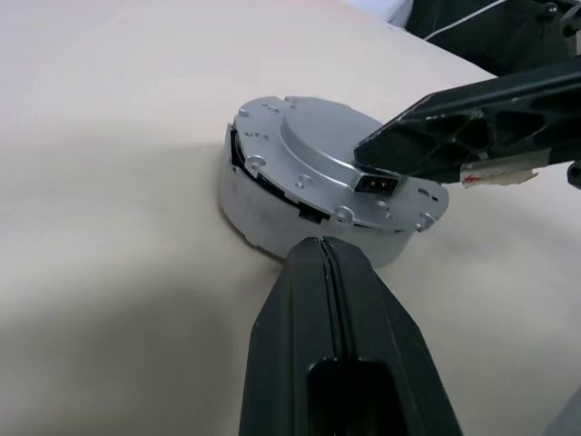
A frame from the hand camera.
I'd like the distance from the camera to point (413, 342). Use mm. about 61mm
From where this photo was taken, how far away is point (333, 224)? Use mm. about 117mm
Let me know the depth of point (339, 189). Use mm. about 124mm
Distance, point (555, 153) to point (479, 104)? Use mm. about 29mm
